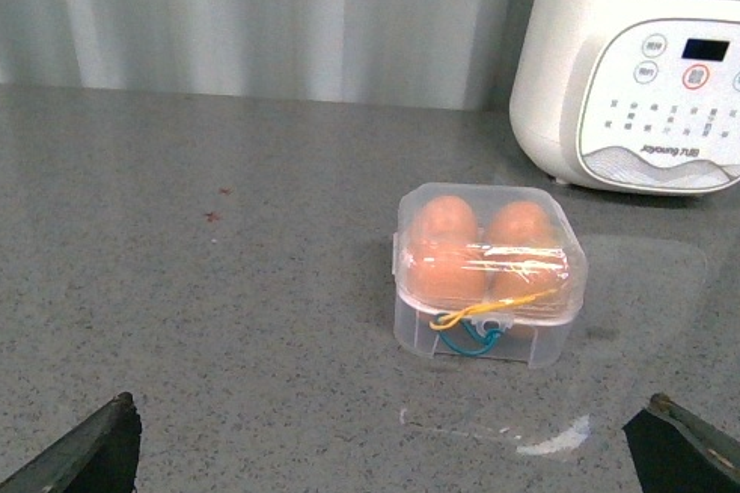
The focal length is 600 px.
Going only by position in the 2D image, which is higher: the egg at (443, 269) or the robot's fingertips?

the egg at (443, 269)

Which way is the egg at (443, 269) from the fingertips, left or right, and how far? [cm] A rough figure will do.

5 centimeters right

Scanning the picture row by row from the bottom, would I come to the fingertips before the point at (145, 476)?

no

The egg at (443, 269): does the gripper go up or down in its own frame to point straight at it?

down

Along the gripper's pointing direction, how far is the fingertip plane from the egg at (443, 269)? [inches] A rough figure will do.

roughly 8 inches

